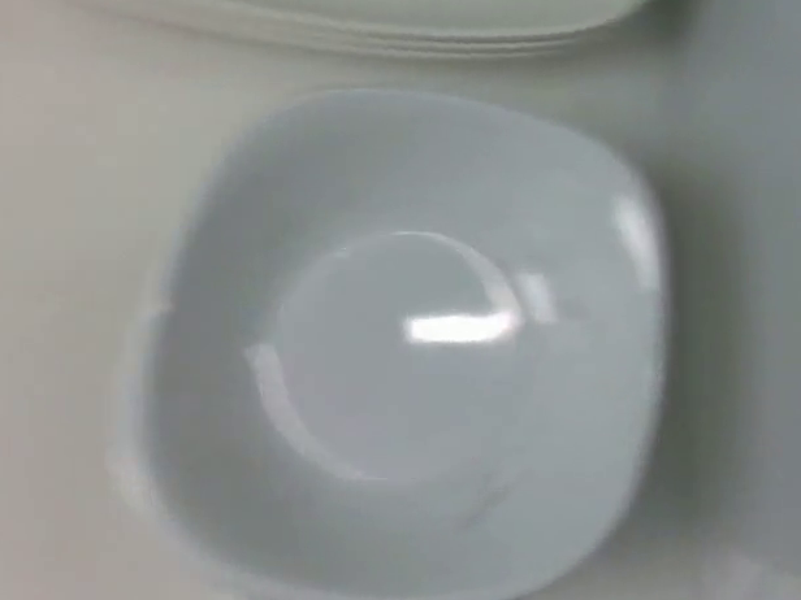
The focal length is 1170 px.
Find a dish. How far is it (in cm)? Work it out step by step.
Pixel: (389, 408)
Endpoints: (162, 310), (652, 432)
Apparent span = √((652 − 162)² + (432 − 310)²) = 505 px
Real span ≈ 12.6 cm
Depth = focal length × real span / apparent span = 1170 × 12.6 / 505 = 29.2 cm
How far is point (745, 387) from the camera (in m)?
0.361
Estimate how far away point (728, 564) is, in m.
0.363
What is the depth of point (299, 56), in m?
0.376
